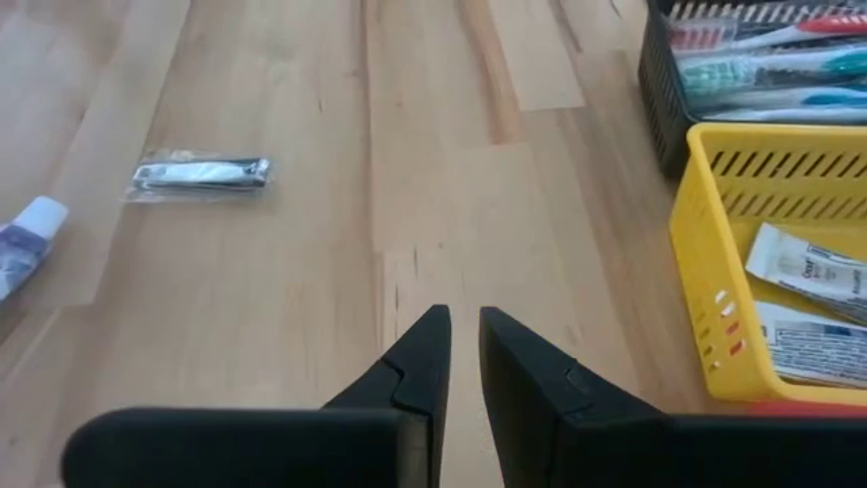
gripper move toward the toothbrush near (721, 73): Right 0.14 m, up 0.06 m, forward 0.15 m.
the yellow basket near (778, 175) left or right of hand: Right.
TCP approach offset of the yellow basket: 0.10 m.
